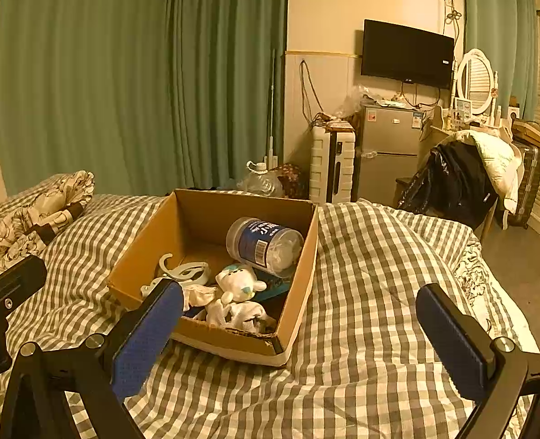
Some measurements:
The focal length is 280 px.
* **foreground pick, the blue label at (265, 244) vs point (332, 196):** blue label at (265, 244)
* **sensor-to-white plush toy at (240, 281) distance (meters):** 0.32
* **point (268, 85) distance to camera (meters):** 1.98
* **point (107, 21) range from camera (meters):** 1.05
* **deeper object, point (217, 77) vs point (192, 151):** point (192, 151)
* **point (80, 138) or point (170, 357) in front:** point (170, 357)
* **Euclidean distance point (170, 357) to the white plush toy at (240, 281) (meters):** 0.14
